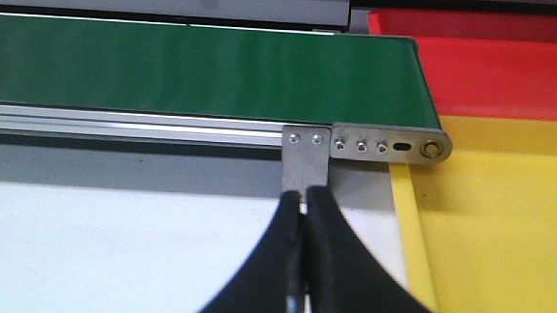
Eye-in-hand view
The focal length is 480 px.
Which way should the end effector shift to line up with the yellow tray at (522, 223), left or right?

Right for the yellow tray at (522, 223).

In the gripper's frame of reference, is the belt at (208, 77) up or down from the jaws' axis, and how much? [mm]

The up/down offset of the belt at (208, 77) from the tool axis, in the gripper frame, is 46 millimetres down.

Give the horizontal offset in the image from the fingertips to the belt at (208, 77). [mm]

77 millimetres to the left or so.

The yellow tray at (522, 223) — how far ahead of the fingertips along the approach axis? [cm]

Approx. 19 centimetres.

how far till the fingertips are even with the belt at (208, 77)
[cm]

Around 25 centimetres to go.

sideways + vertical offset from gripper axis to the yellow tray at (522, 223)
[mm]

The gripper should go 152 millimetres to the right and 133 millimetres down.

